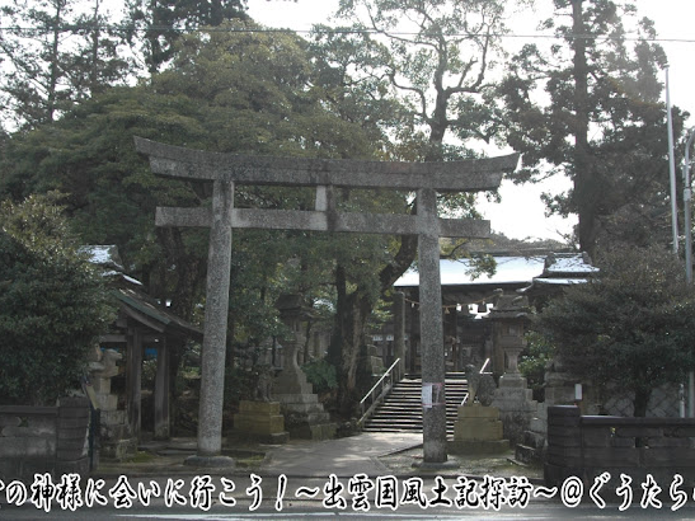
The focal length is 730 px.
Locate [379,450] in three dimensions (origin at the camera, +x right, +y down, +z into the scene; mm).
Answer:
(833, 4985, 19184)

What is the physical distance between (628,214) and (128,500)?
879 inches

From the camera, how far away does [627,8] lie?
1151 inches

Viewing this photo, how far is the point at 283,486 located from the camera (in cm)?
1141

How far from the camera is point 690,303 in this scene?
1234 cm

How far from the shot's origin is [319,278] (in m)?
22.3

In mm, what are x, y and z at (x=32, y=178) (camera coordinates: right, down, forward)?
(-9366, -2436, 21775)

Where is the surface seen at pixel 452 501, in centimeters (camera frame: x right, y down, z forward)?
(156, 355, 1078)

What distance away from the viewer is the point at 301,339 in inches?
892

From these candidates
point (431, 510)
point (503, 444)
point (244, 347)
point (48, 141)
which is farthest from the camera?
point (244, 347)

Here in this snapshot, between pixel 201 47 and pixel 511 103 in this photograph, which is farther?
pixel 511 103

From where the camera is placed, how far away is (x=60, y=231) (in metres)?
13.1

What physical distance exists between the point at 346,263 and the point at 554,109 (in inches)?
496

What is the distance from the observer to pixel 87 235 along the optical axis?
2022cm

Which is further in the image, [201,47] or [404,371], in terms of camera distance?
[404,371]

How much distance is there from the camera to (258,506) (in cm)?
1043

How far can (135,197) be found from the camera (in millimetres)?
20948

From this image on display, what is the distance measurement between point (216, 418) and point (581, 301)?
6995 mm

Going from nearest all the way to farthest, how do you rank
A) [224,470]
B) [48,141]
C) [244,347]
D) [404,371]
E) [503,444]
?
[224,470] → [503,444] → [48,141] → [244,347] → [404,371]

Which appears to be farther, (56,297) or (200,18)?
(200,18)

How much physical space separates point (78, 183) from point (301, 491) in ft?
46.5

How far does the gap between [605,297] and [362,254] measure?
8.87 m

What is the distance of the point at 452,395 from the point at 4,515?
67.6 feet
